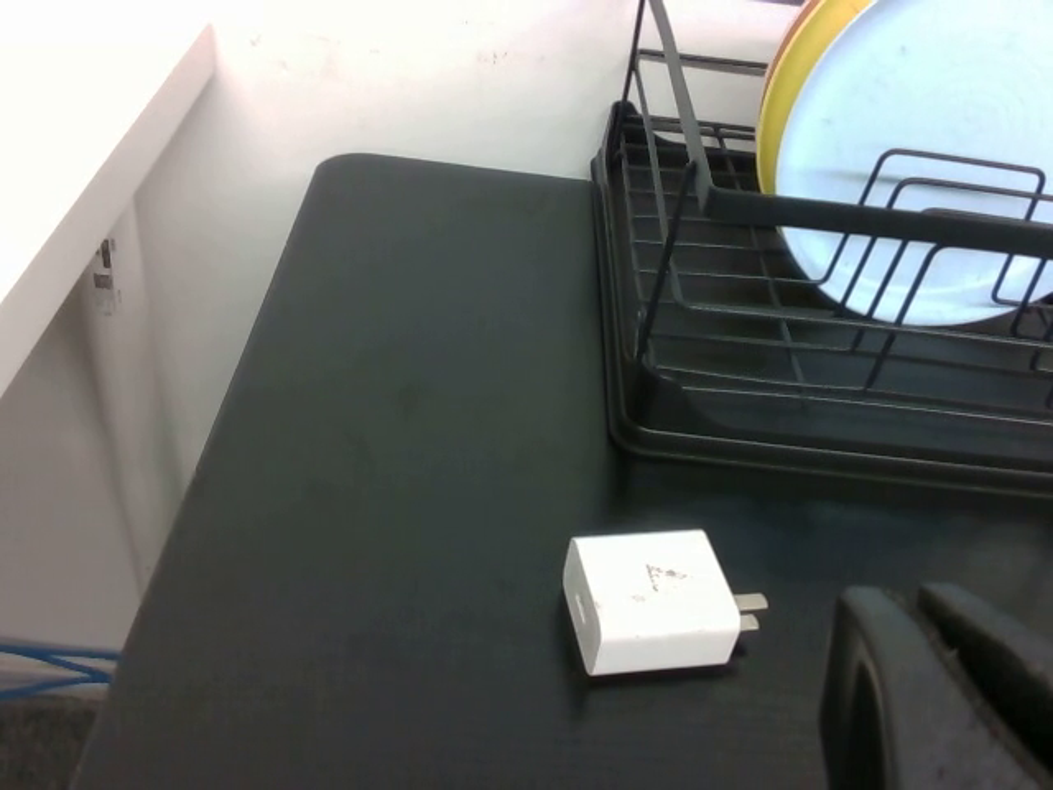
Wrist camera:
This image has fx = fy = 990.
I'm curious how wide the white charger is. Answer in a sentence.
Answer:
The true width of the white charger is 51 millimeters.
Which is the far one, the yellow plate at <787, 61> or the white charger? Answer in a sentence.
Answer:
Comparing how far the yellow plate at <787, 61> and the white charger are from the camera, the farther is the yellow plate.
